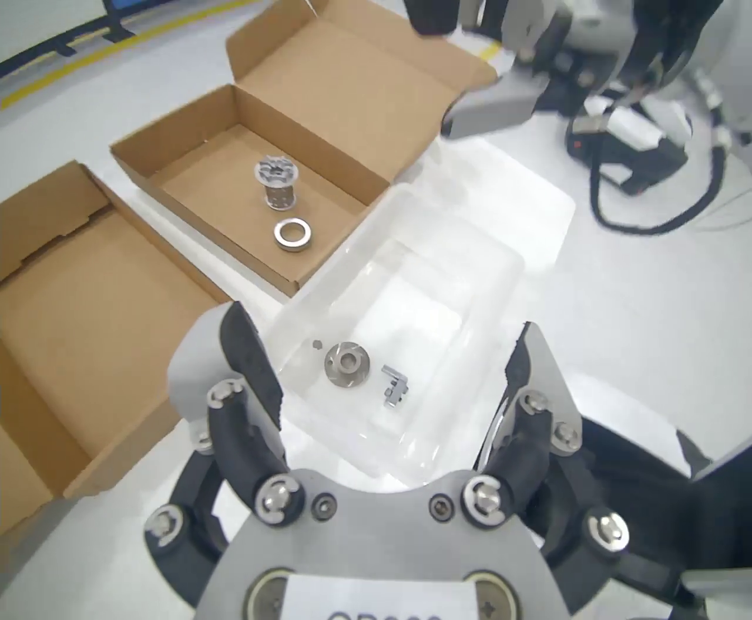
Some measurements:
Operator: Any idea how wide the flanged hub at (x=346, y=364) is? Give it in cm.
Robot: About 5.6 cm across.
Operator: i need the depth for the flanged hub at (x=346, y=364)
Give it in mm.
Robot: That's 345 mm.
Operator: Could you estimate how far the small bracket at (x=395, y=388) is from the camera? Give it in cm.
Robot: 34.8 cm.
